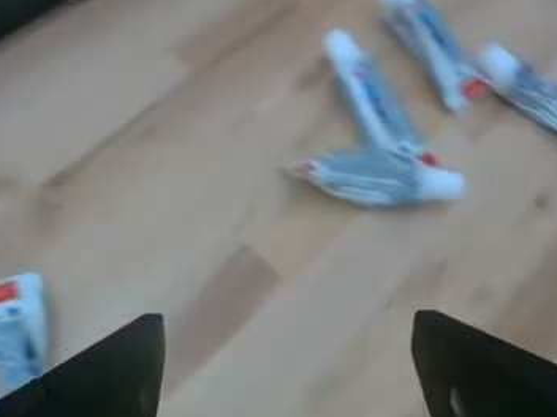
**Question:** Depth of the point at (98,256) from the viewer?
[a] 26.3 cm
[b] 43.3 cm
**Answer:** [a] 26.3 cm

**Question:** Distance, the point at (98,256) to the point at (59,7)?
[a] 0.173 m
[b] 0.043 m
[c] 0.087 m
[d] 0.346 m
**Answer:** [a] 0.173 m

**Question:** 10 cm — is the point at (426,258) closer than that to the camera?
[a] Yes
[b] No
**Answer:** [b] No

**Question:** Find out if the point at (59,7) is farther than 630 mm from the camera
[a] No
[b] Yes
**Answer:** [a] No

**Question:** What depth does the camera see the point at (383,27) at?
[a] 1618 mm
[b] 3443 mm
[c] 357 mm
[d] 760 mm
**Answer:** [c] 357 mm

